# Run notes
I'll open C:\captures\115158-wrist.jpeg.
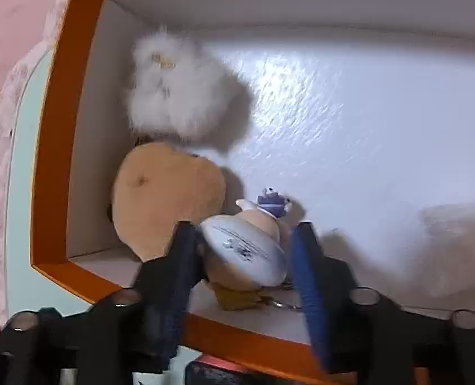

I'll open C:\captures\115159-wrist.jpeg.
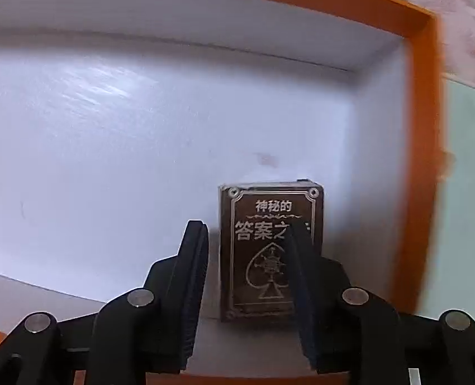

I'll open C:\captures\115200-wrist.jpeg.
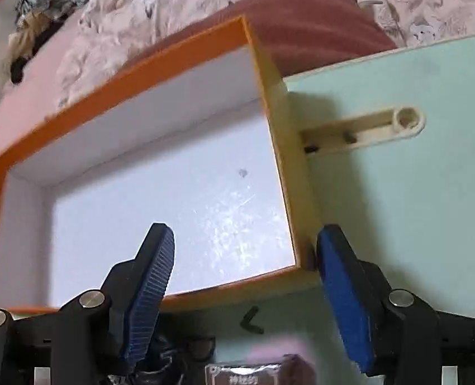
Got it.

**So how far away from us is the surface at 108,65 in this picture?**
roughly 536 mm

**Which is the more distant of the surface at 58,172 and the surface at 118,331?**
the surface at 58,172

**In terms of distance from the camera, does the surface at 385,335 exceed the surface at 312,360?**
no

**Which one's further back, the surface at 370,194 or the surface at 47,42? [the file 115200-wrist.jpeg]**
the surface at 47,42

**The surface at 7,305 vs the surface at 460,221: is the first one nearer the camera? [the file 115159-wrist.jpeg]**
yes

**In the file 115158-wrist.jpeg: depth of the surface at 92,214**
roughly 148 mm

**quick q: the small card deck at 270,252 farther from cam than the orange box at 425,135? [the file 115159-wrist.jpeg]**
yes

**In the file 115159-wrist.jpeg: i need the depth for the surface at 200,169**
roughly 133 mm

